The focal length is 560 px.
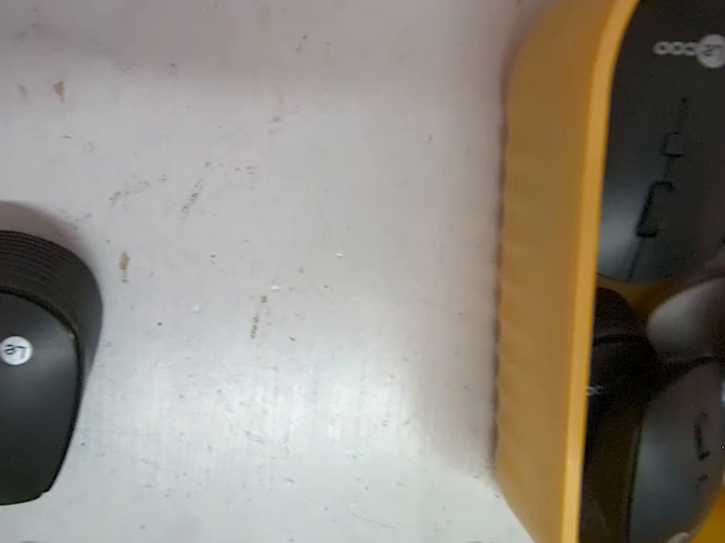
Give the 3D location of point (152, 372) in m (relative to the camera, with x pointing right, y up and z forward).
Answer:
(-0.084, -0.038, 0.212)

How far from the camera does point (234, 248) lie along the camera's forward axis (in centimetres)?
21.1

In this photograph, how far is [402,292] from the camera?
0.240 metres

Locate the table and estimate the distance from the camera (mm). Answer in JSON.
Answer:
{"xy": [275, 161], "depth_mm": 209}

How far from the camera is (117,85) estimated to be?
18.4 centimetres

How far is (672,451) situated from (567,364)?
62 mm

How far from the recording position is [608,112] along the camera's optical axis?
0.622ft

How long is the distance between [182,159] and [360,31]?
3.13 inches

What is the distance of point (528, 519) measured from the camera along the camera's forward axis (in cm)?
23.9

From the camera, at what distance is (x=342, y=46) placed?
209 mm

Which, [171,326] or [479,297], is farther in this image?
[479,297]

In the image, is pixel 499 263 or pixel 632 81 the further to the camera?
pixel 499 263

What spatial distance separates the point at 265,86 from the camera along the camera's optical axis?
0.662 feet

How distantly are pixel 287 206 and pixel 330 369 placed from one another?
68 mm

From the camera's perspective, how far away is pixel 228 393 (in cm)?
22.4

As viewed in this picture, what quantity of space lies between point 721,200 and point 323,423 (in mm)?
157

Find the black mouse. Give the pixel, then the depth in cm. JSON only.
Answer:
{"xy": [0, 377], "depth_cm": 16.4}

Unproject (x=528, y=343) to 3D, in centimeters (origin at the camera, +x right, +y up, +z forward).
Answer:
(6.0, -2.5, 22.7)

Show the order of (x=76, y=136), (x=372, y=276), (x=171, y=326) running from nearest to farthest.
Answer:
(x=76, y=136)
(x=171, y=326)
(x=372, y=276)
